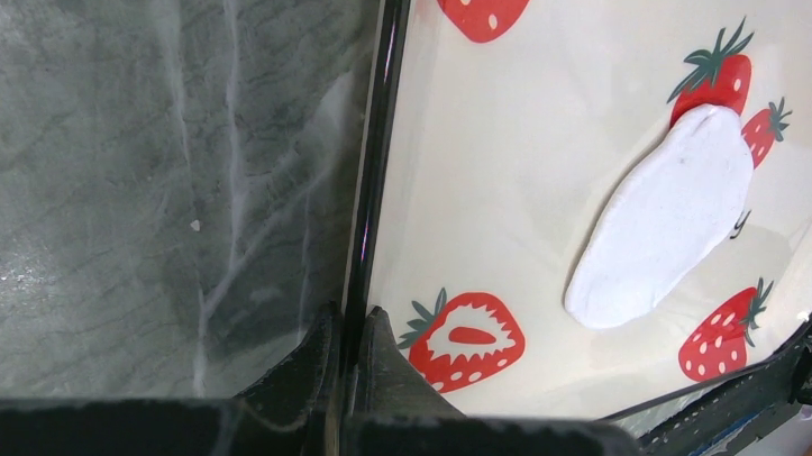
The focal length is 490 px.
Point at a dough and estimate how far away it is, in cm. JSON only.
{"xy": [667, 220], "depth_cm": 20.1}
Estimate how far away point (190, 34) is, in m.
0.103
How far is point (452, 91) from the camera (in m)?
0.136
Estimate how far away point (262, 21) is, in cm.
10.8
